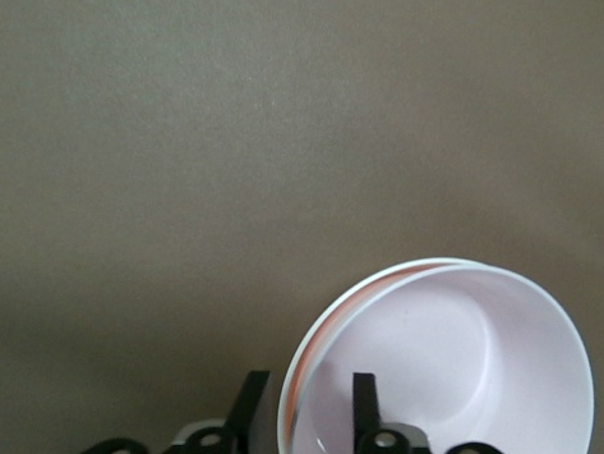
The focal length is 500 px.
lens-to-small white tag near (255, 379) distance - no small white tag visible
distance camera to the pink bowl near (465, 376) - 21.6 cm
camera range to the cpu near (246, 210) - can't see any cpu
